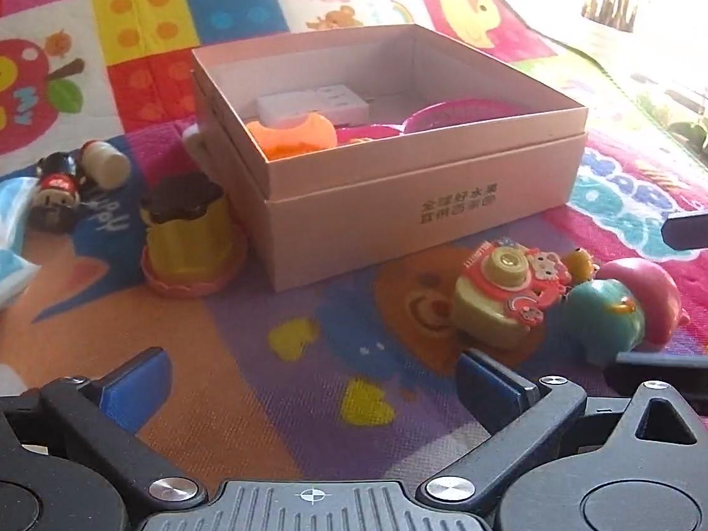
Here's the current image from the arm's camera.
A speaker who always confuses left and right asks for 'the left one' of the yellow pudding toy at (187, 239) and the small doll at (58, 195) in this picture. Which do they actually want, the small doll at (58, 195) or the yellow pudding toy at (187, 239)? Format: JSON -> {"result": "the yellow pudding toy"}
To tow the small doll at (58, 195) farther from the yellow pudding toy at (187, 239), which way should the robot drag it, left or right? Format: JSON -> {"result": "left"}
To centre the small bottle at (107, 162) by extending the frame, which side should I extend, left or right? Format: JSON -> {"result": "left"}
